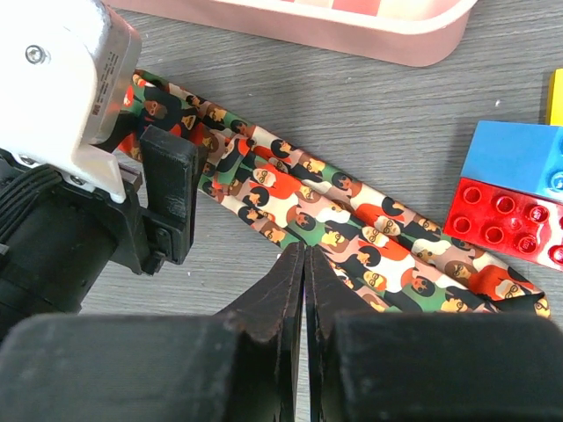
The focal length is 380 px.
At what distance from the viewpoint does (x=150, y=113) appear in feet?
0.85

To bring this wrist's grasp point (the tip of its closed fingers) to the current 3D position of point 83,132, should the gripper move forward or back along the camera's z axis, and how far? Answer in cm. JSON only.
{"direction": "back", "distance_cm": 2.0}

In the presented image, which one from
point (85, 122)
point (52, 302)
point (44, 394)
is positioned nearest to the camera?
point (44, 394)

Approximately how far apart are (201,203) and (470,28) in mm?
221

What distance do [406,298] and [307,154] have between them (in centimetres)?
11.3

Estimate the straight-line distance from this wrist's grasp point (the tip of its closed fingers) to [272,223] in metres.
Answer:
0.12

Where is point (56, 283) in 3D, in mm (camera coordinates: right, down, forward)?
(-89, 29, 158)

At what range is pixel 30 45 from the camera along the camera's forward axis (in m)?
0.11

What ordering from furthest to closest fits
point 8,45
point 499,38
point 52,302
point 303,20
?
point 499,38
point 303,20
point 52,302
point 8,45

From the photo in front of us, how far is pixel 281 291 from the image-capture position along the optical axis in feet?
0.32

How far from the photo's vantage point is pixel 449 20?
15.0cm

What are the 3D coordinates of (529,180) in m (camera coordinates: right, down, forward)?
(0.113, -0.014, 0.165)

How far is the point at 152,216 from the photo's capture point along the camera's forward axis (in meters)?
0.20

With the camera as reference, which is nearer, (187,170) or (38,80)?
(38,80)

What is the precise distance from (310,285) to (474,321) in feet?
0.23

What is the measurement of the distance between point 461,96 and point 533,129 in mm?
66

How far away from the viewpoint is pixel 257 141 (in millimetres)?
269

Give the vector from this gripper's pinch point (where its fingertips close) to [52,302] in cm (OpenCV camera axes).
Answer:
(-9.9, 1.9, 0.8)

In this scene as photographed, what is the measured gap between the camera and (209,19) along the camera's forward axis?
0.26 meters

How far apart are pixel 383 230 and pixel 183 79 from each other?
0.635ft

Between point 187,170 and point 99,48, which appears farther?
point 187,170

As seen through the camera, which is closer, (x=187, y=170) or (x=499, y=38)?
(x=187, y=170)

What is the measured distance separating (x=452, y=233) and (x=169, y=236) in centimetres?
15.0

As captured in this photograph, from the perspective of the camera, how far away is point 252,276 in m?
0.29

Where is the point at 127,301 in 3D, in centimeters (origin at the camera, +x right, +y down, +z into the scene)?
(-13.2, 7.8, 33.7)

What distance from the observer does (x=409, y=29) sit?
6.14 inches

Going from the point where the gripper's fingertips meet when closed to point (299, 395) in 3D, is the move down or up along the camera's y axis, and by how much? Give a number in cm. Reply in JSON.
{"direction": "down", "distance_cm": 11.7}
